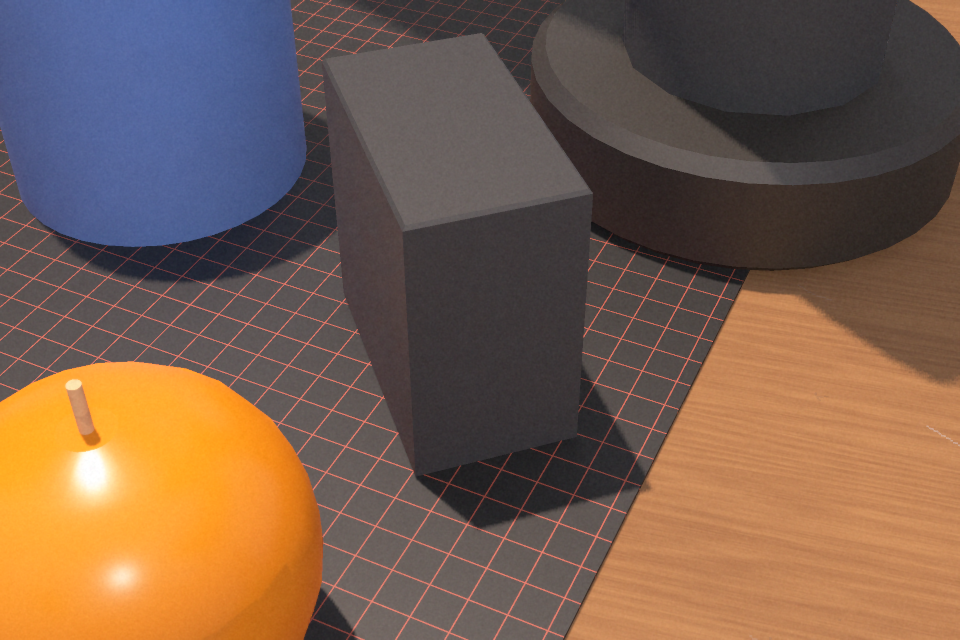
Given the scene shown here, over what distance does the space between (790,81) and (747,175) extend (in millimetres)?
30

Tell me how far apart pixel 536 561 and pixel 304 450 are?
0.062 metres

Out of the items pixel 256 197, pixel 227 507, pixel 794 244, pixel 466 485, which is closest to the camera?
pixel 227 507

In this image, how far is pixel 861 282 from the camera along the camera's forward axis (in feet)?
1.127

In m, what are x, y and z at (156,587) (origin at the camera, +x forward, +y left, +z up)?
(0.199, 0.050, -0.042)

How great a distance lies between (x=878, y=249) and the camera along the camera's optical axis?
1.131 ft

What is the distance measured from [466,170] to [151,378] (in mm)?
76

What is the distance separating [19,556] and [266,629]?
4.1 centimetres

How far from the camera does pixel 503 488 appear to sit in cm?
28.7

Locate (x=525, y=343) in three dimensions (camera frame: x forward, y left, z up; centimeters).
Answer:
(27.3, -1.0, -0.5)

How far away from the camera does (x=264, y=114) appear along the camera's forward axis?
350mm

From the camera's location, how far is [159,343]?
0.324 m

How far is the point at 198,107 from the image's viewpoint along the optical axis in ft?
1.090

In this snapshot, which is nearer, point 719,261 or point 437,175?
point 437,175

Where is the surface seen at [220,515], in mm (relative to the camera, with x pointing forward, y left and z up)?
(207, 42, -32)

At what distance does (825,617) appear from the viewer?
0.859 feet

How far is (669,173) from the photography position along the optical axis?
32.9cm

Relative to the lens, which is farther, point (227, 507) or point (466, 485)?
point (466, 485)

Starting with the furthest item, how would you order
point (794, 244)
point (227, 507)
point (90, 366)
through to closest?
point (794, 244)
point (90, 366)
point (227, 507)

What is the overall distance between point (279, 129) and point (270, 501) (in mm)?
169

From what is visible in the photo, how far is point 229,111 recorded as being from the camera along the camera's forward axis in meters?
0.339

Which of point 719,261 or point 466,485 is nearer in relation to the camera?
point 466,485

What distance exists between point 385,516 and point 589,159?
0.390ft
